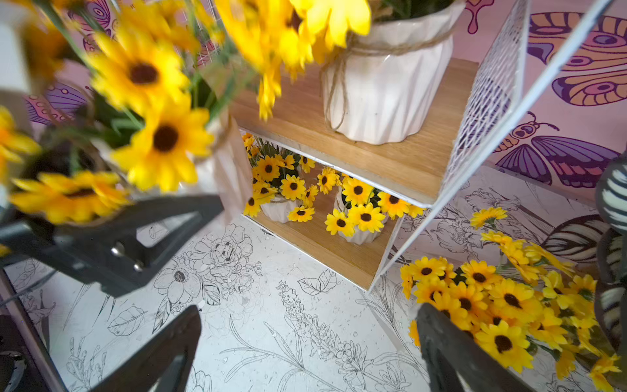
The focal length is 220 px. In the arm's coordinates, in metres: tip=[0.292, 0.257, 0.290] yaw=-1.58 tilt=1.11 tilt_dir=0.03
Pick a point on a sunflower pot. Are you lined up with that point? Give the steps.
Sunflower pot: at (377, 104)
Where the gripper would land if lowered vertically: (324, 354)
Error right in the picture ≈ 0.047 m
Error up in the picture ≈ 0.117 m
Picture right, in the arm's axes = (cos(yaw), sin(yaw)) = (cos(-1.58), sin(-1.58)) = (-0.009, -1.000)
Picture up, in the arm's axes = (-sin(yaw), cos(yaw)) = (1.000, -0.009)
Move = error right × picture right + error up × picture up = 0.047 × (-0.009, -1.000) + 0.117 × (1.000, -0.009) = (0.117, -0.048) m
New position = tip + move = (0.292, 0.257) + (0.117, -0.048) = (0.409, 0.209) m
Length of the move = √(0.117² + (-0.048)²) = 0.126 m
Lined up (within 0.02 m)? 0.126 ≥ 0.02, so no
